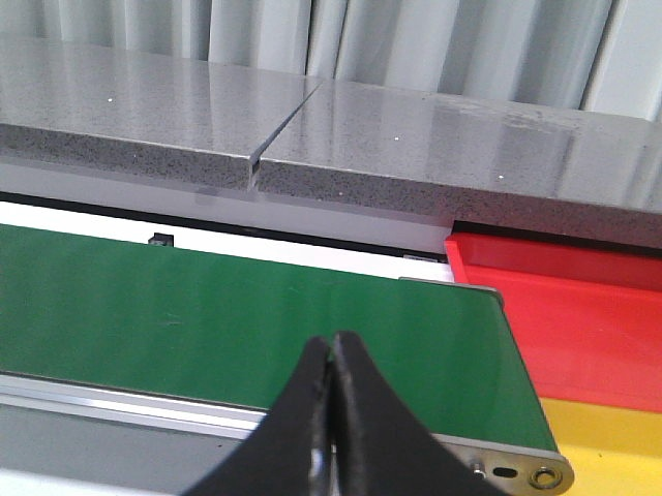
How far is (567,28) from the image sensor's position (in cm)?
103.1

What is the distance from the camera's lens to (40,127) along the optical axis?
1.762ft

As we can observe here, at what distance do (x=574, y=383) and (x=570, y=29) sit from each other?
34.17 inches

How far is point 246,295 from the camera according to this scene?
1.126 feet

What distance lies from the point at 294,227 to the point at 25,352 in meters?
0.333

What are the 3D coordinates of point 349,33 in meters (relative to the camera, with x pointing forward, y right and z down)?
(1.041, 0.044, -0.413)

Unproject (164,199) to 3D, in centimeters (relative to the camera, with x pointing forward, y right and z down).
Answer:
(57.2, -18.2, -4.1)

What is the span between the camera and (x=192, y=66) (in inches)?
39.12

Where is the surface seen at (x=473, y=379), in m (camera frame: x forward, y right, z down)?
(0.293, 0.083, 0.082)

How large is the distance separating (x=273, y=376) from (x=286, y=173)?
29.1 centimetres

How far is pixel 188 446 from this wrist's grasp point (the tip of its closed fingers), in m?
0.181

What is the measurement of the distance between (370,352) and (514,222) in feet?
0.963

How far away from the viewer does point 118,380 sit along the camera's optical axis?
0.858 feet

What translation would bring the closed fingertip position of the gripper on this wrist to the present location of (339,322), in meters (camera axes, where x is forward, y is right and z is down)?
(0.210, 0.005, 0.024)

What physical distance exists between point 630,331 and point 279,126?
17.69 inches

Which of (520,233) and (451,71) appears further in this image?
(451,71)

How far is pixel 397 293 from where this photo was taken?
0.365 m

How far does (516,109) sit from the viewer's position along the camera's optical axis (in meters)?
0.994

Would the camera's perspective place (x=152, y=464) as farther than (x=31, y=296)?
No

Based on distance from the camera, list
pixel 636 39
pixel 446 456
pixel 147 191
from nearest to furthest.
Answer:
1. pixel 446 456
2. pixel 147 191
3. pixel 636 39

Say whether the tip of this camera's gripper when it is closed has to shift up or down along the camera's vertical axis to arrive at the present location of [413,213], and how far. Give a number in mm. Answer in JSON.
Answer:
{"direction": "up", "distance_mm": 56}

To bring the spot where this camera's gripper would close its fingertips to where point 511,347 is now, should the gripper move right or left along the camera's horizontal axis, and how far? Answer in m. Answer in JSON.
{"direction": "right", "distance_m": 0.114}

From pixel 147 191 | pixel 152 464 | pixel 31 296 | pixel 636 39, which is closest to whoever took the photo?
pixel 152 464

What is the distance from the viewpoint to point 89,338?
0.288m

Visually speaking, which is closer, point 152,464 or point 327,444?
point 327,444

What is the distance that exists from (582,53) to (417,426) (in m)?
1.155

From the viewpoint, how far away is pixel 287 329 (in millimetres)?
315
